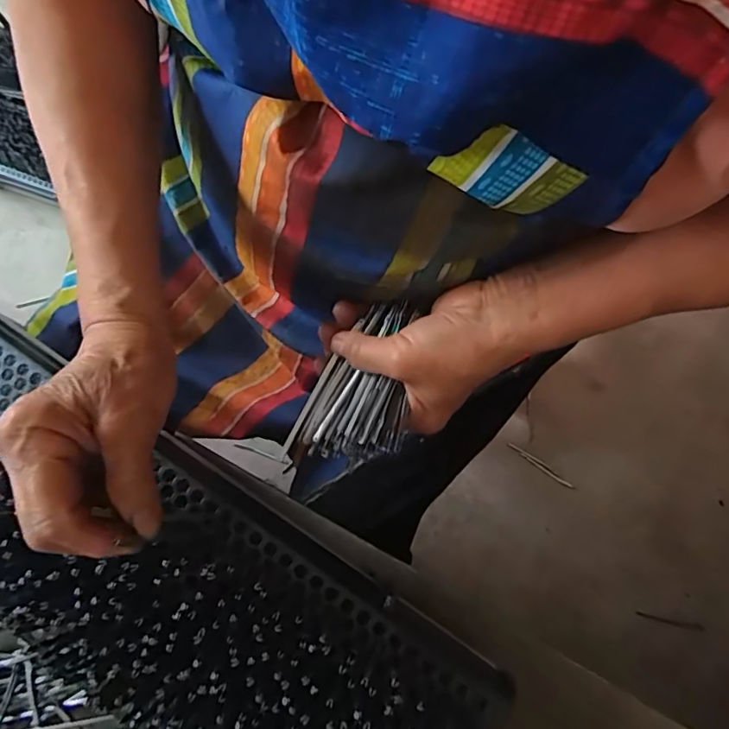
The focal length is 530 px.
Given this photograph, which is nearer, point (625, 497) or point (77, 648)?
point (77, 648)

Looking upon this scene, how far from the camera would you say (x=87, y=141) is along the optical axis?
28.1 centimetres

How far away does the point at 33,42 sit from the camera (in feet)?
0.906

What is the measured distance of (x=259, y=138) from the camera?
0.876ft

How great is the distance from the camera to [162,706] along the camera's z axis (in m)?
0.292

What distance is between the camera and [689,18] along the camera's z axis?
0.485ft

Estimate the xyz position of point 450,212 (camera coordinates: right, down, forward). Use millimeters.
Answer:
(42, -74, 261)

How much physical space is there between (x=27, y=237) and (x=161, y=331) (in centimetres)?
96.8

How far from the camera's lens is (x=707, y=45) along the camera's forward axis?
153 millimetres

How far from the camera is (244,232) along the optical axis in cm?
35.0

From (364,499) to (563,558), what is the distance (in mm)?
580

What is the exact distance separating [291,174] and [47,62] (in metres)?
0.144

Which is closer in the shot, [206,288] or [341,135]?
[341,135]

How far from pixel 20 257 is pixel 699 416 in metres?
1.291

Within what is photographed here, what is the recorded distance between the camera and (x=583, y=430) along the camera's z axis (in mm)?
937

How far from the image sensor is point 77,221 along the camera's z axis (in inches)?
11.19

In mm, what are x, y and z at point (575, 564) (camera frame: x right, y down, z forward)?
(356, 337, 896)

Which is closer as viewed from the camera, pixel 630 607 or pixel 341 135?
pixel 341 135

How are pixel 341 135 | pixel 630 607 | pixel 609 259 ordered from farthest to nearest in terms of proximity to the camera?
pixel 630 607
pixel 609 259
pixel 341 135

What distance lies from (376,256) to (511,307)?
0.264ft

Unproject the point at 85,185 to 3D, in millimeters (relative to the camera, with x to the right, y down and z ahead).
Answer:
(-149, -96, 284)

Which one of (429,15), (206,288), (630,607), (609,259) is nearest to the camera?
(429,15)

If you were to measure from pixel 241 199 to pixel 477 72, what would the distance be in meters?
0.196
